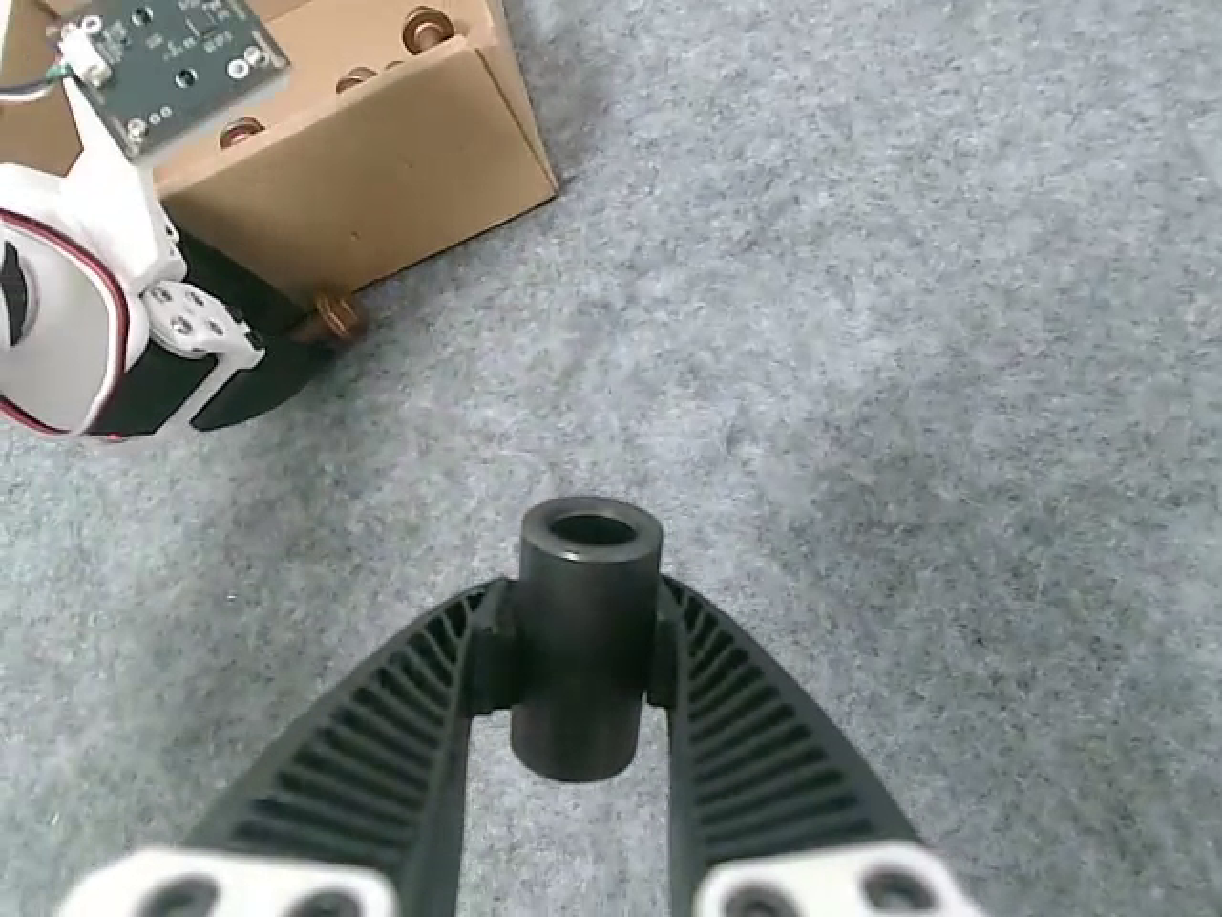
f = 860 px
- The black sleeve at [590, 677] width?
A: 3.7 centimeters
B: 1.9 centimeters
C: 15.1 centimeters
D: 7.5 centimeters
- B
- If you stretched a string from the black sleeve at [590, 677] straight to the box at [361, 161], how long would it be?
A: 3.7 centimeters
B: 20.6 centimeters
C: 11.7 centimeters
D: 6.6 centimeters
- B
- How long is the black sleeve at [590, 677] from one end to the other?
A: 2.6 centimeters
B: 1.6 centimeters
C: 6.7 centimeters
D: 4.2 centimeters
- D
- Given the black sleeve at [590, 677] and the box at [361, 161], return the one closer to the camera.
A: the black sleeve
B: the box
- A
